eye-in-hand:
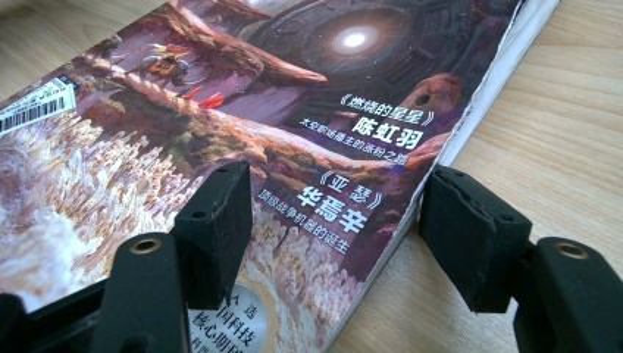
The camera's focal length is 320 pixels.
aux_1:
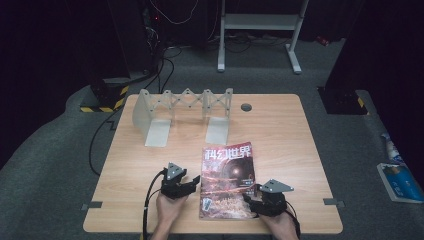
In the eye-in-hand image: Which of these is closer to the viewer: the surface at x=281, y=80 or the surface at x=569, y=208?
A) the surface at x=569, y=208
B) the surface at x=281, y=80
A
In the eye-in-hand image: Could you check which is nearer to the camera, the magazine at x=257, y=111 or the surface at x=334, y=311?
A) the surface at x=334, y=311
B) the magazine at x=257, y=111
A
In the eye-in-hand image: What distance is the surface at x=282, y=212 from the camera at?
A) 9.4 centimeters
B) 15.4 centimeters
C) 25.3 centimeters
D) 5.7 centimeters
A
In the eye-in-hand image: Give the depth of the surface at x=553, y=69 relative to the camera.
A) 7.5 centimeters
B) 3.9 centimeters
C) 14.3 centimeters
C
